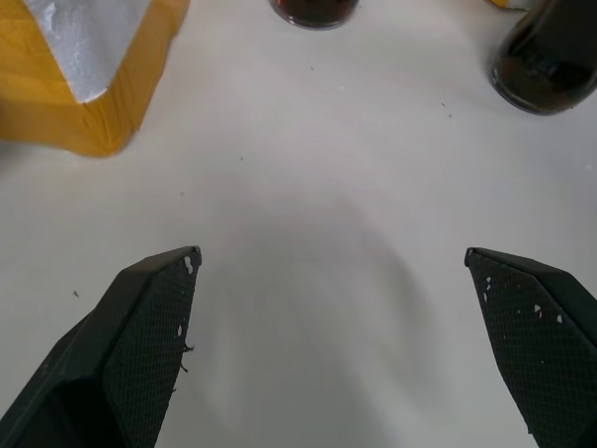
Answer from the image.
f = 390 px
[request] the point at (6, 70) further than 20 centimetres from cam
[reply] no
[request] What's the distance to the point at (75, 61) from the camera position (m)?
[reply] 0.141
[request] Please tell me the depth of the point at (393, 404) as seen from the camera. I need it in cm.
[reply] 14.0
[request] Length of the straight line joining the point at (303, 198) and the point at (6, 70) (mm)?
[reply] 121
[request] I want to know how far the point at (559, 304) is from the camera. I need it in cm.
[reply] 6.8
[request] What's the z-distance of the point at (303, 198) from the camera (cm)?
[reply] 17.3
